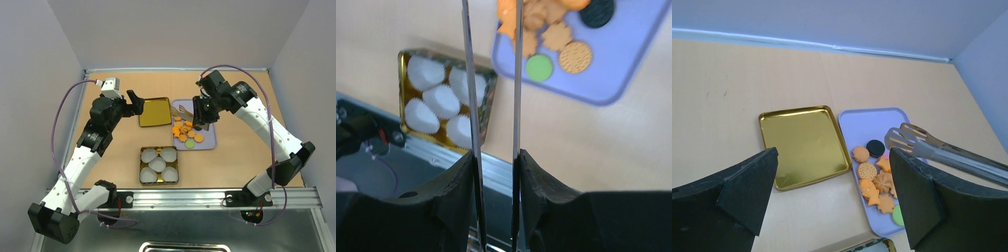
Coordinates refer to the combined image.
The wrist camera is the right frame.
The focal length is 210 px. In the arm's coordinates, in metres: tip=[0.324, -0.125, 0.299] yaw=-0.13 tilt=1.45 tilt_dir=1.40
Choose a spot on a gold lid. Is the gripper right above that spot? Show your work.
Gold lid: pixel (803, 144)
Where the gripper would land: (787, 214)
Offset right in the image ≈ 0.018 m
Offset up in the image ≈ 0.147 m
Image right, in the arm's axes = (cos(yaw), sin(yaw)) = (cos(-0.13), sin(-0.13)) = (0.992, -0.130)
Image up, in the arm's axes = (-sin(yaw), cos(yaw)) = (0.130, 0.992)
Move = offset right * image right + offset up * image up = 0.018 * (0.992, -0.130) + 0.147 * (0.130, 0.992) = (0.037, 0.143) m
Goal = tip + move = (0.324, -0.125) + (0.037, 0.143) = (0.361, 0.018) m
Distance to move = sqrt(0.037^2 + 0.143^2) = 0.148 m
Lined up (within 0.02 m)? 0.148 >= 0.02, so no
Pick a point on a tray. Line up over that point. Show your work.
Tray: pixel (869, 118)
Where the gripper would land: (787, 214)
Offset right in the image ≈ 0.185 m
Offset up in the image ≈ 0.252 m
Image right, in the arm's axes = (cos(yaw), sin(yaw)) = (cos(-0.13), sin(-0.13)) = (0.992, -0.130)
Image up, in the arm's axes = (-sin(yaw), cos(yaw)) = (0.130, 0.992)
Move = offset right * image right + offset up * image up = 0.185 * (0.992, -0.130) + 0.252 * (0.130, 0.992) = (0.216, 0.226) m
Goal = tip + move = (0.324, -0.125) + (0.216, 0.226) = (0.540, 0.101) m
Distance to move = sqrt(0.216^2 + 0.226^2) = 0.313 m
Already lined up (within 0.02 m)? 0.313 >= 0.02, so no
